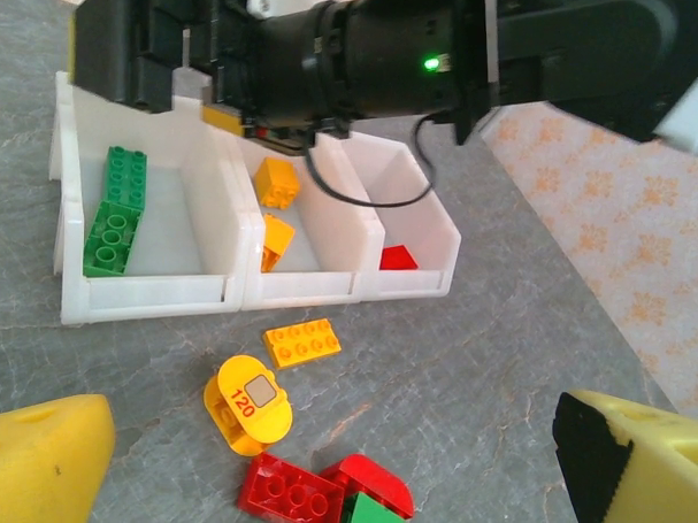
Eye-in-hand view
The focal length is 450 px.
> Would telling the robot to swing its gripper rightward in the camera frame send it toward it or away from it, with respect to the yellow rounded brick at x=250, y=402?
Away from it
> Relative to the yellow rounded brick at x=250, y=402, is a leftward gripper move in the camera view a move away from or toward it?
Toward
